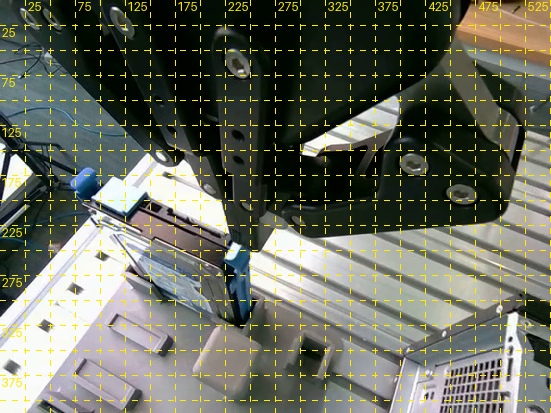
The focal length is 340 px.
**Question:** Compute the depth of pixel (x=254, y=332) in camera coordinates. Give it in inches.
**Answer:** 12.0

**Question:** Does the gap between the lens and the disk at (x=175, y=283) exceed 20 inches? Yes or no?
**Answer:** No.

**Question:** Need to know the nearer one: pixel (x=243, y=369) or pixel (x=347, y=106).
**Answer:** pixel (x=347, y=106)

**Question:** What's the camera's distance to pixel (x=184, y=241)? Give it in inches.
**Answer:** 7.8

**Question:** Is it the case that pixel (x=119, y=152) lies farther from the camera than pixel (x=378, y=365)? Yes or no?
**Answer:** Yes.

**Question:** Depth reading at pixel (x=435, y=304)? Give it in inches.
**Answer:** 13.5

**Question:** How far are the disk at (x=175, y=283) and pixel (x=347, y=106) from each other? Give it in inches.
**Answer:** 8.8

